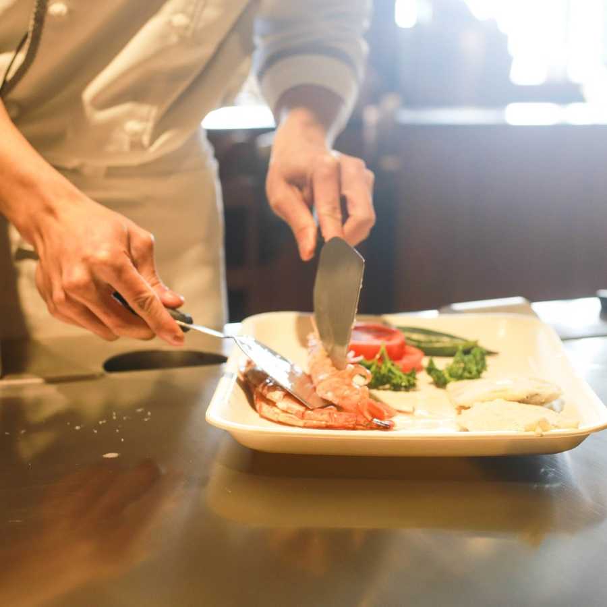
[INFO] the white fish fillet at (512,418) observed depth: 778 millimetres.
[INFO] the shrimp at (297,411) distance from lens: 822 millimetres.
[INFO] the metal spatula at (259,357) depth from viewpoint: 884 millimetres.
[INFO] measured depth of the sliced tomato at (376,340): 1023 millimetres.
